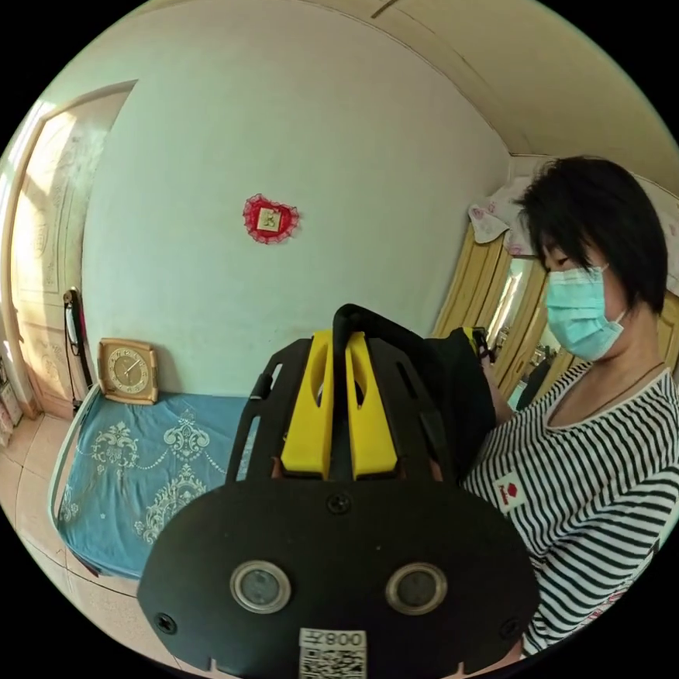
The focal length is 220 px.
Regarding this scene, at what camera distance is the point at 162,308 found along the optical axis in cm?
99.1

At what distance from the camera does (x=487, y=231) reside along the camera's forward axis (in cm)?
137.2

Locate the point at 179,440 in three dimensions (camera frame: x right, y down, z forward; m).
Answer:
(-0.825, 0.520, 0.867)

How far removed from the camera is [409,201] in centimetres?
130.4

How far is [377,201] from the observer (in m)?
1.232

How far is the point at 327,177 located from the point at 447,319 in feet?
4.837

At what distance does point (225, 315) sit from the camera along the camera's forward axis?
1181mm

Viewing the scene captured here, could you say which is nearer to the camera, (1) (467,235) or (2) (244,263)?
(2) (244,263)

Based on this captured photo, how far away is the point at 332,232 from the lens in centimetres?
122.8

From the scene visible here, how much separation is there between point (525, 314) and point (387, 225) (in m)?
1.178

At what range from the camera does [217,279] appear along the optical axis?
1.080 m

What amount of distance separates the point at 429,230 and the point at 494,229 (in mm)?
539

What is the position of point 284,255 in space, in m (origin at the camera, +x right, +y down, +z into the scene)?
(-0.320, -0.486, 1.182)

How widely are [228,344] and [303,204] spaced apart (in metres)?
0.951

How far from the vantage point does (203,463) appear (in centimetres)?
80.9

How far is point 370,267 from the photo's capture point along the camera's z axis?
1429 millimetres

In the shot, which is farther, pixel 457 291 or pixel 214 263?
pixel 457 291

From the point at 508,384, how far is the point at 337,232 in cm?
163.9

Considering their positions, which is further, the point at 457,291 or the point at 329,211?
the point at 457,291

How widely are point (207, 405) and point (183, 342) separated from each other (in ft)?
1.378

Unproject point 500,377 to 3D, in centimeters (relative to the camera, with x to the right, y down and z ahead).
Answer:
(125.3, 29.2, 140.9)
